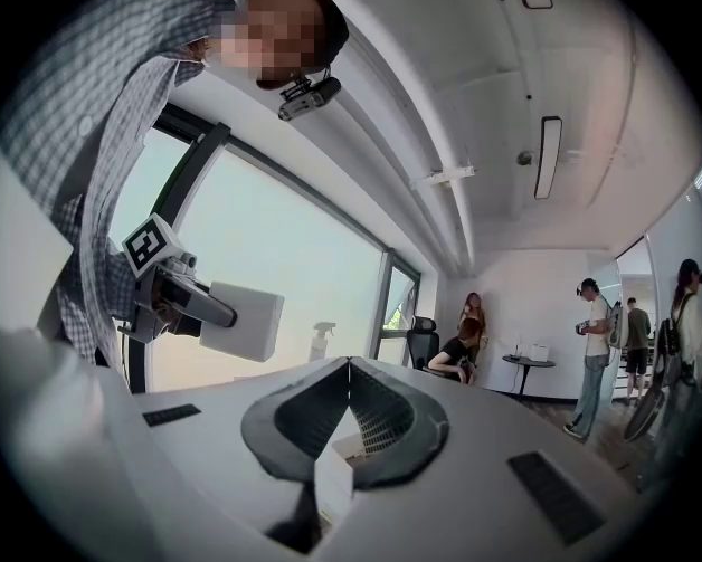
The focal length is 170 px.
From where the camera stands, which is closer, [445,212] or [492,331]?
[445,212]

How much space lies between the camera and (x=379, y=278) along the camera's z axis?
175.8 centimetres

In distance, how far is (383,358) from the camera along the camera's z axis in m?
1.92

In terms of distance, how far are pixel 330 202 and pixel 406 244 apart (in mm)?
838

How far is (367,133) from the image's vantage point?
31.96 inches

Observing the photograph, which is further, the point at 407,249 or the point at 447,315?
the point at 447,315

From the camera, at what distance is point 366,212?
1.23 meters

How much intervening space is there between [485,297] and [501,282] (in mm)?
410

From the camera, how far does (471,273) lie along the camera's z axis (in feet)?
8.90

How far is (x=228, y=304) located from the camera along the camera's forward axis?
7.01 inches

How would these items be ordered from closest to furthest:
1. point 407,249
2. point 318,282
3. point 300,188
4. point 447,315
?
point 300,188 < point 318,282 < point 407,249 < point 447,315

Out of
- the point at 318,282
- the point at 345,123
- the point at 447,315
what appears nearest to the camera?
the point at 345,123

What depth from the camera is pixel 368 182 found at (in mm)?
1010

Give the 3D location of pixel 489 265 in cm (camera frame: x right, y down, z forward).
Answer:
(259.5, -28.8, 266.1)

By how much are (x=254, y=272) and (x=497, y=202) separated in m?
3.69

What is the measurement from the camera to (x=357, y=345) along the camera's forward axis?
5.074ft

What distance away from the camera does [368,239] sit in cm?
158.7

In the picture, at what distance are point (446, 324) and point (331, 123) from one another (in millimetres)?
3356

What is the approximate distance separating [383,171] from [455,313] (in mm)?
2834

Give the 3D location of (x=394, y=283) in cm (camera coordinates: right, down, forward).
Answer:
(56.5, 3.0, 218.1)

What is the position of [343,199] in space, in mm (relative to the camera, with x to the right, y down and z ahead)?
(-52, -577, 1125)

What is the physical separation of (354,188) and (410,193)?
0.55 m

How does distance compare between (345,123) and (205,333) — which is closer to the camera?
(205,333)
